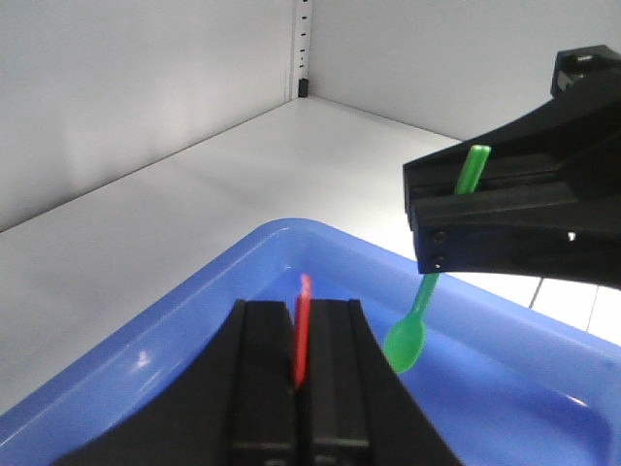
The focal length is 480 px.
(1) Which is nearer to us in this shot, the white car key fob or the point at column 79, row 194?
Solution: Not in this picture
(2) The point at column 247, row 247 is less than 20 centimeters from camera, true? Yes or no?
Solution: No
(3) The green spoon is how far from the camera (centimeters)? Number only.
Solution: 19.4
